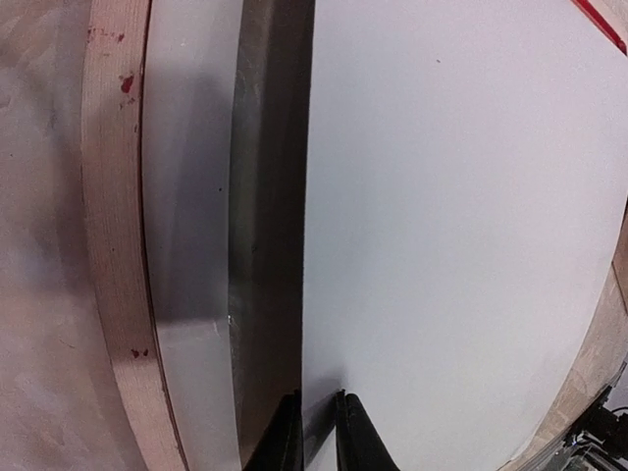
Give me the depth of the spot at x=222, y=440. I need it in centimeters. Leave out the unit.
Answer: 13.7
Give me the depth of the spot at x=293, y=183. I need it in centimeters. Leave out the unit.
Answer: 11.5
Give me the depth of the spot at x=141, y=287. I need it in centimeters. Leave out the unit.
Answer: 8.9
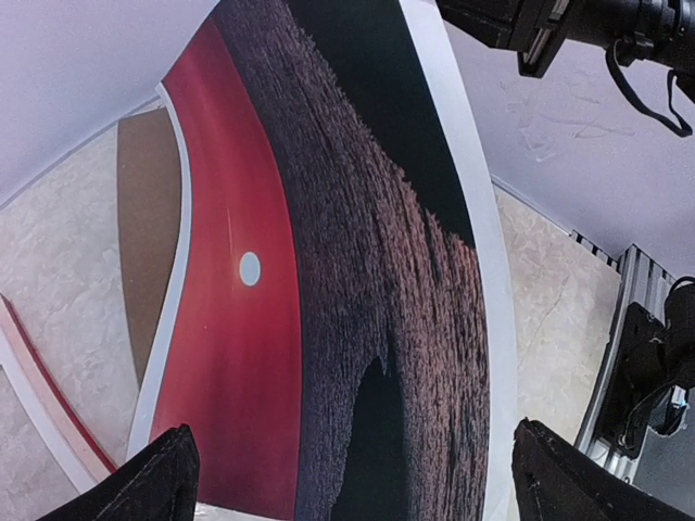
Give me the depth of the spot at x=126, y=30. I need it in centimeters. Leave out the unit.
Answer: 41.0
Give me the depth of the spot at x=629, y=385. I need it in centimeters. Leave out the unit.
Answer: 32.9
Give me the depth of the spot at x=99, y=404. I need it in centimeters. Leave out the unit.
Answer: 27.3
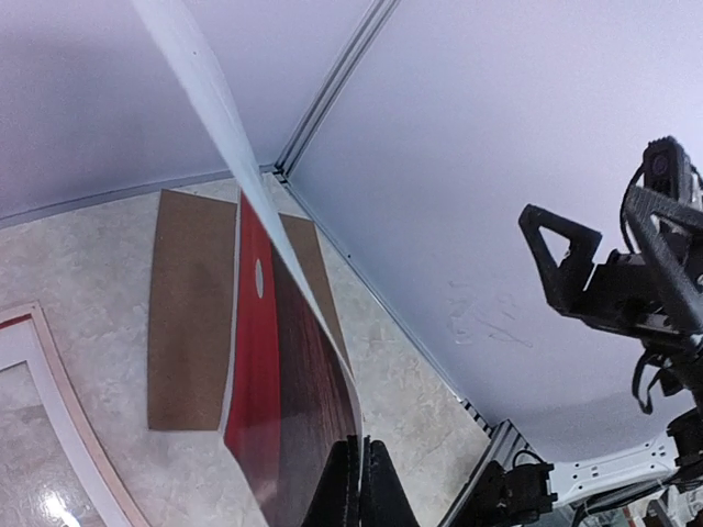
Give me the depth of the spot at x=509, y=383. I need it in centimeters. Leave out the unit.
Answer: 68.5
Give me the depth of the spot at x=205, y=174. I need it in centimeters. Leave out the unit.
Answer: 69.8
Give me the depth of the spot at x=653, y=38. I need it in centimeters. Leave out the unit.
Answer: 38.2
